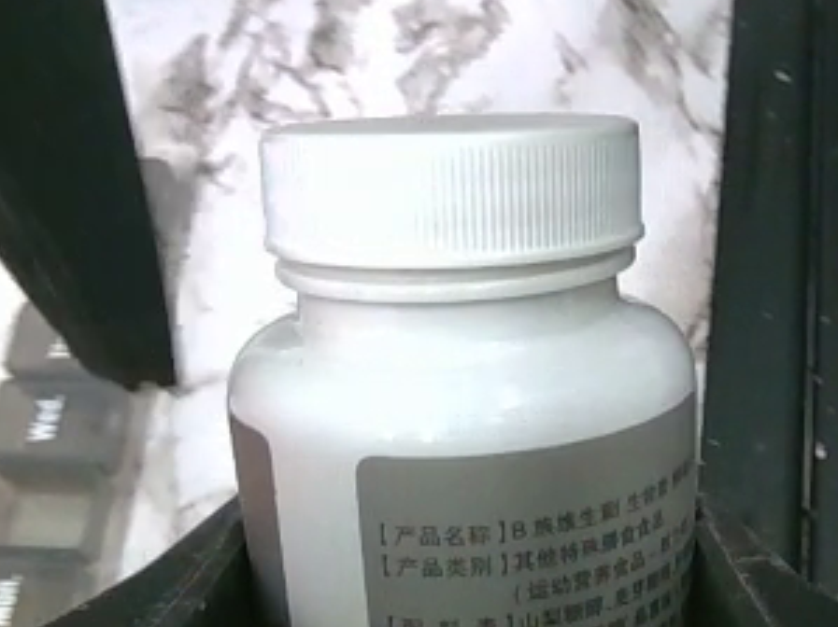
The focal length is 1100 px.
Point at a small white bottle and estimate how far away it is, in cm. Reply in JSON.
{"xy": [461, 424], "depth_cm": 9.7}
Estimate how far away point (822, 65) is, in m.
0.428
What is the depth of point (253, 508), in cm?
11.0
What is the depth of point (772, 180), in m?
0.412
